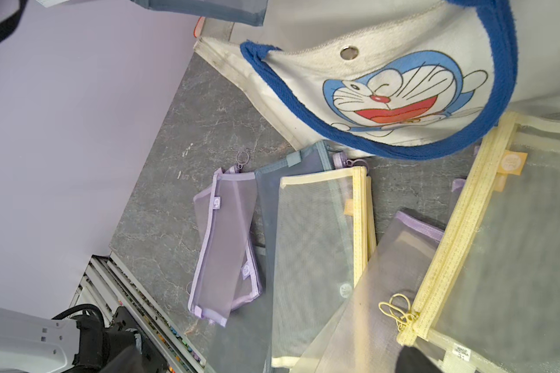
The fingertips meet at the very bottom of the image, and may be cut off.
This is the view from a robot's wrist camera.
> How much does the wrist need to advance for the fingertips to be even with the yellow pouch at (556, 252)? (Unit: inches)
5.2
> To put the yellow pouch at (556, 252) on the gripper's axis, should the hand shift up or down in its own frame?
down
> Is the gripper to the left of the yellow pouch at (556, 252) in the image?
Yes.
